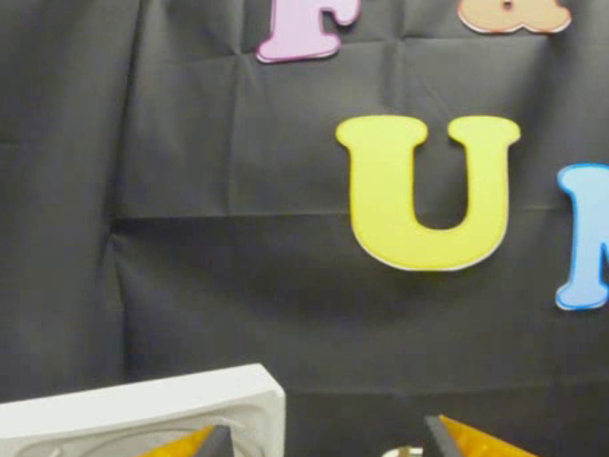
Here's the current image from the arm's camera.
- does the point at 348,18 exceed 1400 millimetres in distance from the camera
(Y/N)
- N.
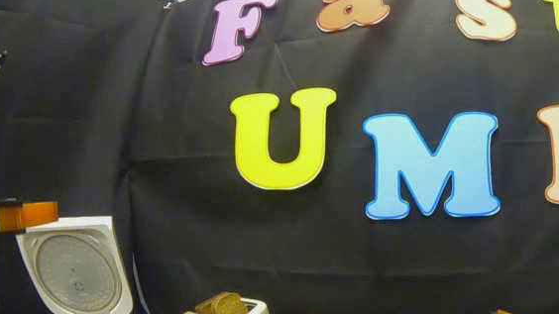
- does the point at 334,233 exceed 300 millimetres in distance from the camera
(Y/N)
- Y.
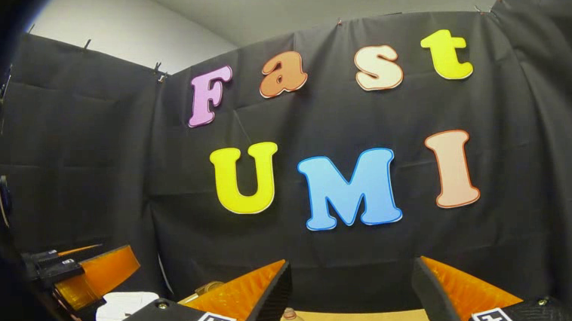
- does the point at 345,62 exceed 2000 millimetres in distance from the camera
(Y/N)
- N.
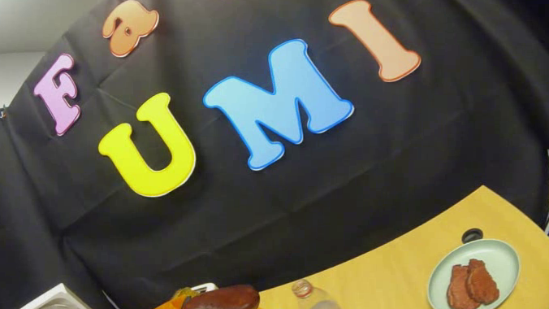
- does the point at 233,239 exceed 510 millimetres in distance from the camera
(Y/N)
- Y.
